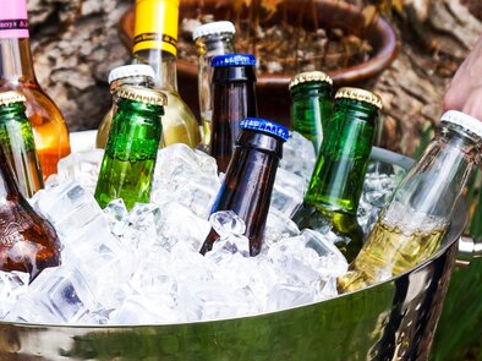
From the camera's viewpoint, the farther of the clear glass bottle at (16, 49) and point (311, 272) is the clear glass bottle at (16, 49).
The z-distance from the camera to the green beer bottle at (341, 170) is 87.5 centimetres.
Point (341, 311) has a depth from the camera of 72.6 centimetres.
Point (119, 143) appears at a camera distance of 86.8 centimetres.
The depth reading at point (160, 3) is 91.7 centimetres.
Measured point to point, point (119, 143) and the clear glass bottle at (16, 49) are 12.0 centimetres apart.
